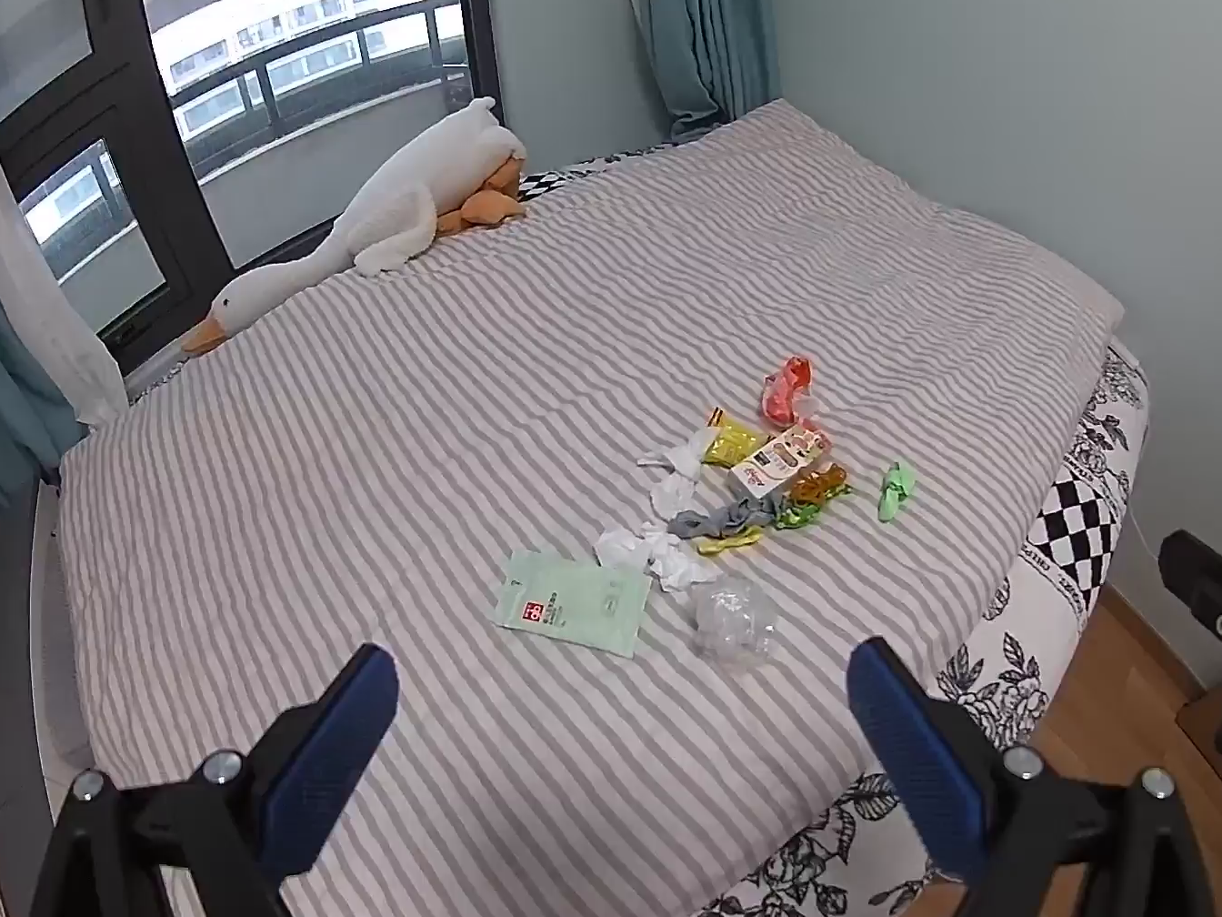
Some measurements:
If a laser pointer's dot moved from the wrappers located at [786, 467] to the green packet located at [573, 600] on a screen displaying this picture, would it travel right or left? left
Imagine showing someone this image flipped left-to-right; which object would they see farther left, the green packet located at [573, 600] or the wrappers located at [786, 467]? the wrappers
